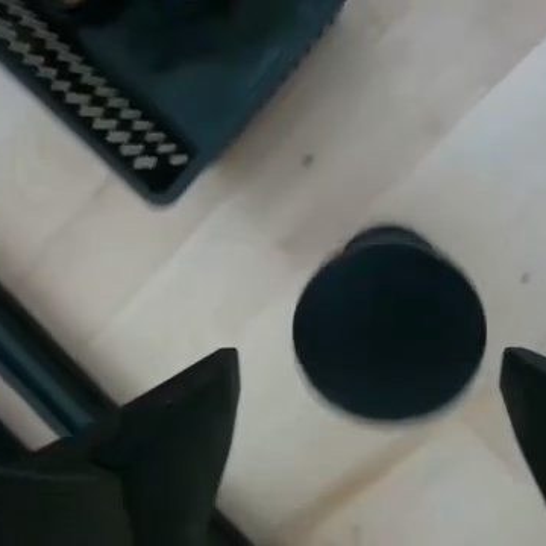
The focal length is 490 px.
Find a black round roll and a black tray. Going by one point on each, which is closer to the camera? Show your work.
Black round roll: at (390, 322), depth ≈ 10.7 cm
Black tray: at (137, 76), depth ≈ 20.6 cm
Compare the depths: 10.7 < 20.6
Closer: black round roll
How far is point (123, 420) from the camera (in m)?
0.070
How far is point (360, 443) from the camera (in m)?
0.221
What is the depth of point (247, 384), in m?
0.224
